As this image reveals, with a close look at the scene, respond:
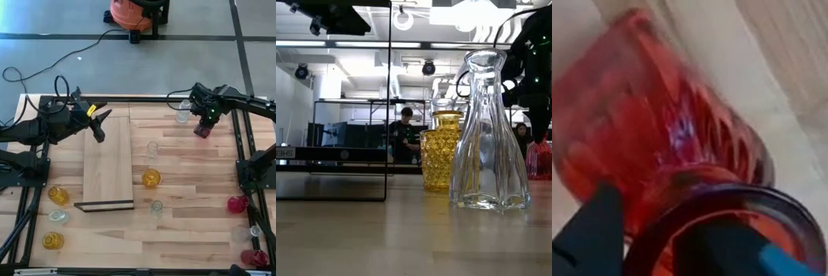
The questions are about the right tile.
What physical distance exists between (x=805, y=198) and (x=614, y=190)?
0.14 meters

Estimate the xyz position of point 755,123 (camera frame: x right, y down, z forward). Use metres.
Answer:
(0.024, -0.006, 0.207)

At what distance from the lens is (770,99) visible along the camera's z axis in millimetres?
205

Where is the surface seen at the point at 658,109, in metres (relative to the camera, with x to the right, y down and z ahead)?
(-0.008, -0.007, 0.126)

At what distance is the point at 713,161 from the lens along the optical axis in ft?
0.38

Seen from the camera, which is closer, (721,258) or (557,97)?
(721,258)

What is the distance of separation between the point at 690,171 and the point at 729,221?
0.02 metres

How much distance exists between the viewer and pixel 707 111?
4.96 inches

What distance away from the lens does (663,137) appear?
0.12m

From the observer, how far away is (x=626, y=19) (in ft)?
0.55

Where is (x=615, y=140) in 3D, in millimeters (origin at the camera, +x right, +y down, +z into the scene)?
(-19, 1, 127)

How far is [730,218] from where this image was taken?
9.0 cm

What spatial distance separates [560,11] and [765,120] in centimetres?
9.1

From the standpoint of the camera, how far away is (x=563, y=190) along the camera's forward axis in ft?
0.63

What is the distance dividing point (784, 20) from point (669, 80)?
8.1cm

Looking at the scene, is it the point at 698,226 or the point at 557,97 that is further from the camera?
the point at 557,97

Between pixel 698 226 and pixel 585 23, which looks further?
pixel 585 23

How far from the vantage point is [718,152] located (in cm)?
11.8

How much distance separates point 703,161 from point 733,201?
0.073 feet

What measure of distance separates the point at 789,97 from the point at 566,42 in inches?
3.54

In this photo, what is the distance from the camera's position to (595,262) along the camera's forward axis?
0.227 feet
